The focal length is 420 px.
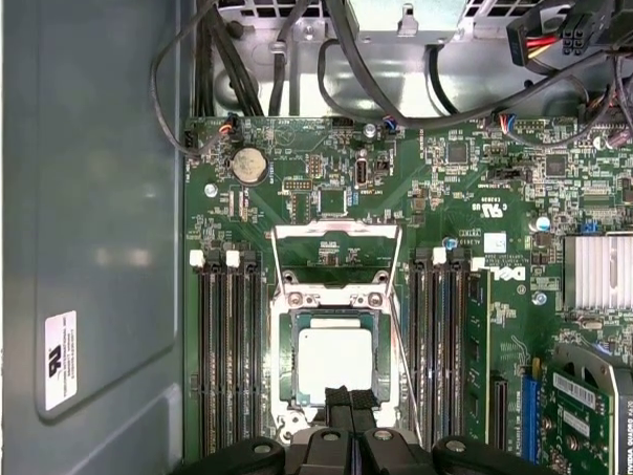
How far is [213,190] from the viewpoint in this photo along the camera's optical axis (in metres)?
0.249

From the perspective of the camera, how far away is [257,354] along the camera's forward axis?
0.244 m

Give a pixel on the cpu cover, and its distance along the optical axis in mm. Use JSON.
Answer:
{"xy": [336, 230], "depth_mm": 246}

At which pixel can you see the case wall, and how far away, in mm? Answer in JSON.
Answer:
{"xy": [93, 250], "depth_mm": 160}

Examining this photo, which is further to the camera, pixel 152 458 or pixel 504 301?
pixel 504 301

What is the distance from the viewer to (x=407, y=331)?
0.242 metres

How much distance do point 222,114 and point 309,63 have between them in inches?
2.53

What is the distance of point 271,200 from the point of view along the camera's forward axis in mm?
248

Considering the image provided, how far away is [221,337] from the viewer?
0.804ft

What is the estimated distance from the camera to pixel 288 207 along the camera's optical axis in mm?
248

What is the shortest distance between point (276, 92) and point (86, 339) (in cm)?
17.9

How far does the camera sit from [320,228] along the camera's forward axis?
245 mm

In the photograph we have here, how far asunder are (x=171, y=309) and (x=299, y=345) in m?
0.076

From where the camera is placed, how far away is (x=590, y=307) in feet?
0.755

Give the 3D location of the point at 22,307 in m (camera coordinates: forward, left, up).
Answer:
(0.122, 0.086, -0.021)

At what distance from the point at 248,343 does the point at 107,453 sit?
0.305 feet

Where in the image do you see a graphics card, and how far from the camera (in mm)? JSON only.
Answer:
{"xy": [592, 407], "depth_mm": 180}

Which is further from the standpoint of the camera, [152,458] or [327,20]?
[327,20]

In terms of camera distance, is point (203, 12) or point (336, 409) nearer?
point (336, 409)

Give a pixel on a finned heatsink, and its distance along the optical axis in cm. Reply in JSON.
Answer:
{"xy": [610, 272], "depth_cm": 22.9}

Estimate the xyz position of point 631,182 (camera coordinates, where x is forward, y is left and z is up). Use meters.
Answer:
(0.239, -0.186, 0.032)
